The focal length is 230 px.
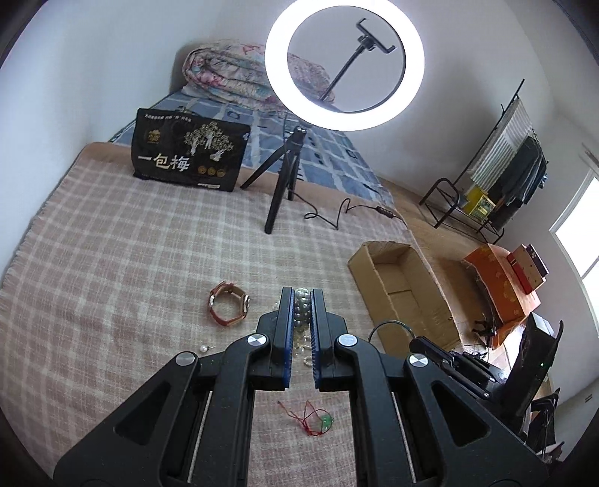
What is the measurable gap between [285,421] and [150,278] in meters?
0.262

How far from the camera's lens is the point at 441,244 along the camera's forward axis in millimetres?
1591

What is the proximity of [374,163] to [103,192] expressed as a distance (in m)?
1.933

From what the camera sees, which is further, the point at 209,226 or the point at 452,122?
the point at 452,122

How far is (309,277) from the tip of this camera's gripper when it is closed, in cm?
27.2

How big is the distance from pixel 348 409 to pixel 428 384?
285 millimetres

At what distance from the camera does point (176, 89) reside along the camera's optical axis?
86.9 cm

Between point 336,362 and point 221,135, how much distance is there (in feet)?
1.390

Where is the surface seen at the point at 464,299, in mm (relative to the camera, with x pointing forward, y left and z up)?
(1206, -1100, -423)

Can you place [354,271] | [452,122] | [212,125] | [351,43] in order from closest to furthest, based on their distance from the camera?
1. [212,125]
2. [354,271]
3. [351,43]
4. [452,122]

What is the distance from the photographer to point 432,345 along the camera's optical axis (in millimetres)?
198

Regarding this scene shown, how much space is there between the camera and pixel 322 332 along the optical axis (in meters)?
0.085

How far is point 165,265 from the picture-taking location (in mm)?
296

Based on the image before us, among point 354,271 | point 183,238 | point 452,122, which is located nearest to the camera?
point 183,238

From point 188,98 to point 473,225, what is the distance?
127.25 inches

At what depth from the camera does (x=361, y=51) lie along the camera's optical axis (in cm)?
25.8

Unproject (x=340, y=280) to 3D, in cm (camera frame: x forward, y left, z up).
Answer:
(42.5, -7.6, -8.3)

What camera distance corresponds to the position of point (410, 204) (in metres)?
1.836

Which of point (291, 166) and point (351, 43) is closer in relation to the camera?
point (291, 166)

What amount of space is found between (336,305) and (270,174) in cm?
36.8

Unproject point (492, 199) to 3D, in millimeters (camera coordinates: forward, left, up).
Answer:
(1813, -2066, 397)

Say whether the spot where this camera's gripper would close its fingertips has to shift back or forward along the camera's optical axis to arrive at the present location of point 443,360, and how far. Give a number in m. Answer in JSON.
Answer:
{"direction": "forward", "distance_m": 0.045}

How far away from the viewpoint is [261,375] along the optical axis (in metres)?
0.066

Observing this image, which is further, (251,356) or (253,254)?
(253,254)

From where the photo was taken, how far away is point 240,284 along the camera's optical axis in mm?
334

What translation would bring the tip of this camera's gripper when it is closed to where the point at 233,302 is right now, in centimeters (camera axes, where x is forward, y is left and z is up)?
(18.0, 9.4, -6.0)

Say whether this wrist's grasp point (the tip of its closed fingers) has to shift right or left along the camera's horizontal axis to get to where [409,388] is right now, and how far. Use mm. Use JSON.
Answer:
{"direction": "right", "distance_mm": 37}
